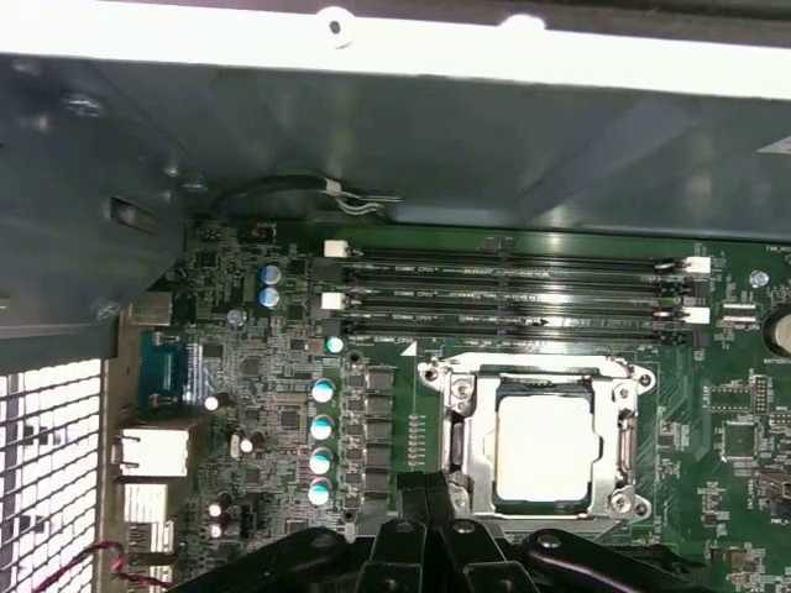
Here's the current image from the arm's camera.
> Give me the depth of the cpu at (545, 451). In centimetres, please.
I'd say 20.2 cm.
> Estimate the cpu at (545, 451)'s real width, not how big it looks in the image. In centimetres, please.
It measures about 4.4 cm.
